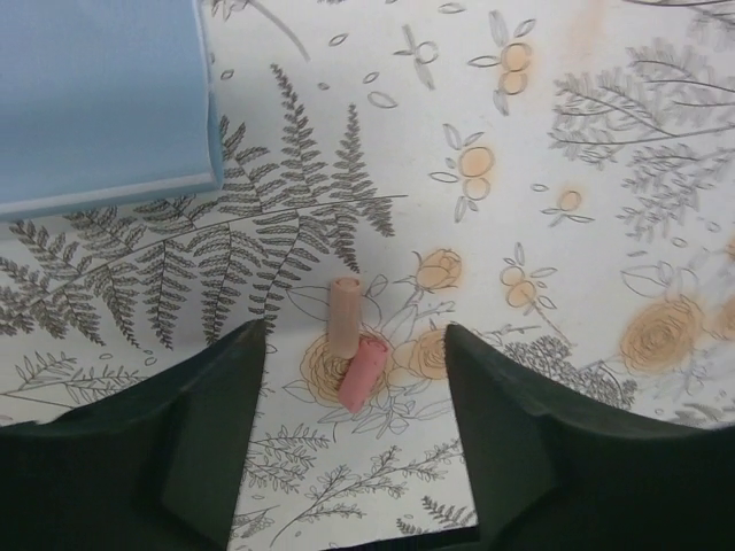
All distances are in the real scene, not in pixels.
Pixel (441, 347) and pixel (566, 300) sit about 0.058 m from each other.
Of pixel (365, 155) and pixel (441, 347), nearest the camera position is pixel (365, 155).
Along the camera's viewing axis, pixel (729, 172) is 0.179 m out.
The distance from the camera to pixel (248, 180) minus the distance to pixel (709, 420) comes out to -0.077 m.
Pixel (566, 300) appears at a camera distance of 0.194 m.
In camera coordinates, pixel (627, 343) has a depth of 0.207 m.
